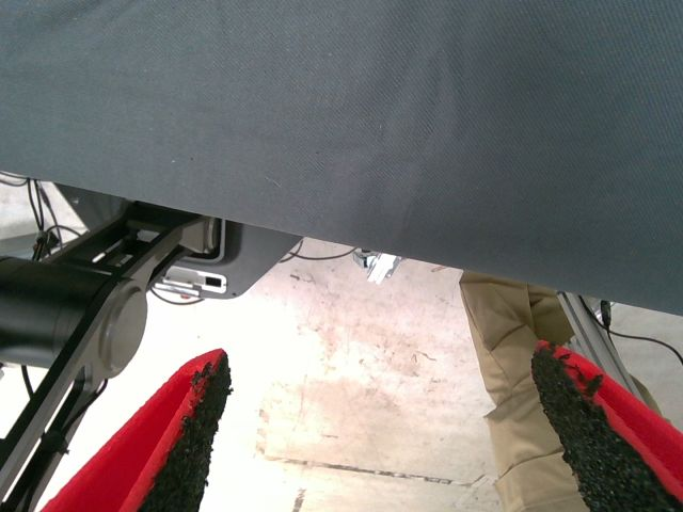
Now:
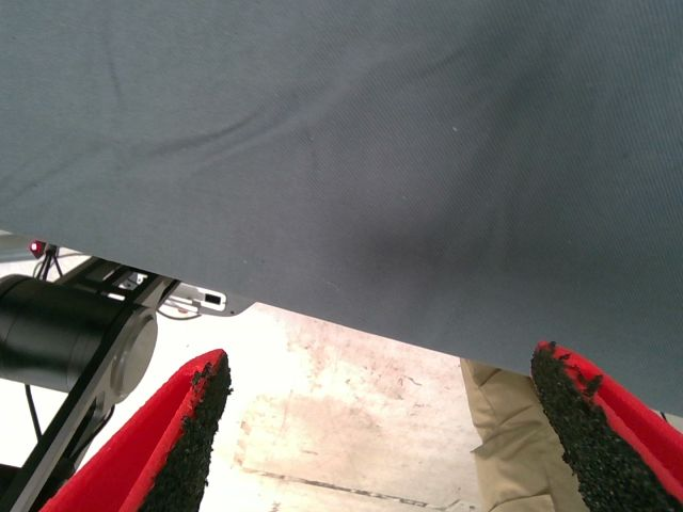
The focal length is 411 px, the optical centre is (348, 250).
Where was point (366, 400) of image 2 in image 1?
[381, 379]
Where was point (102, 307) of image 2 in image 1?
[86, 281]
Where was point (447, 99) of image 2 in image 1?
out of view
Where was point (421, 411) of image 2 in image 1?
[437, 386]
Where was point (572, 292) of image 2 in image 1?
[542, 163]
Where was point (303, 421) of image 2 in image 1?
[321, 405]
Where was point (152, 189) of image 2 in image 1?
[51, 76]
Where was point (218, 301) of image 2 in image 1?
[218, 283]
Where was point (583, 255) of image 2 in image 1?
[547, 111]
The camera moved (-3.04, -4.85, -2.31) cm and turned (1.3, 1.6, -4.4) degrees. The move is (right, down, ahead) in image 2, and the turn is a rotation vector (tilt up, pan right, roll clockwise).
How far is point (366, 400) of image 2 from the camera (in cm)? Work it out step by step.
Match in image 1: (381, 379)
Lens distortion: small
Corrected for the turn = (381, 379) rotated by (-1.3, -1.6, 4.4) degrees = (359, 391)
Parallax in y = 391 - 400 = -9 px, too small to triangulate
Estimated depth: about 187.5 cm
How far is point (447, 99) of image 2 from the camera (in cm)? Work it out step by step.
Match in image 1: out of view, so can't triangulate
Estimated depth: about 15.5 cm
